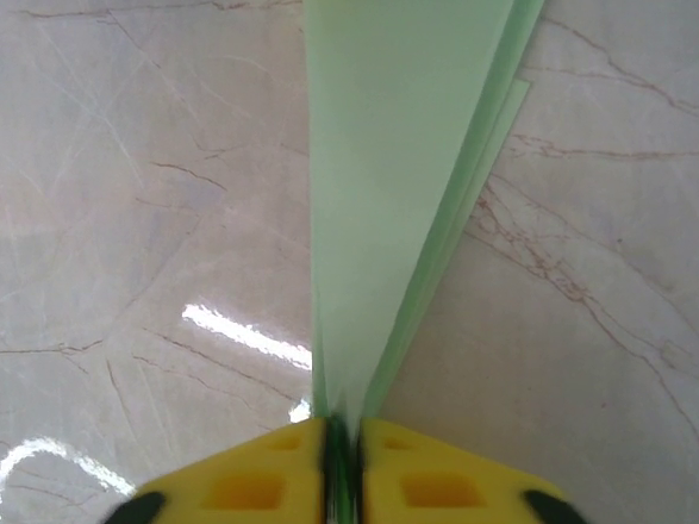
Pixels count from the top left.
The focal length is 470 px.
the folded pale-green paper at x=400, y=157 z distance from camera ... 87 mm.
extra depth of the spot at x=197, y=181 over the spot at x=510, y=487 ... 36 mm.
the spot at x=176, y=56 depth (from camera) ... 99 mm.
